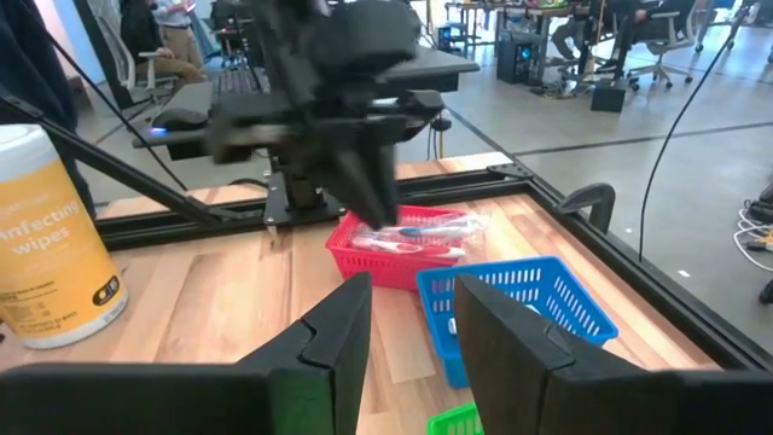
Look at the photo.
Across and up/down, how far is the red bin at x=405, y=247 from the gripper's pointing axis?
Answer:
The gripper should go 14 mm to the right and 131 mm down.
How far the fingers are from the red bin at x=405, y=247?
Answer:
About 340 mm straight-line.
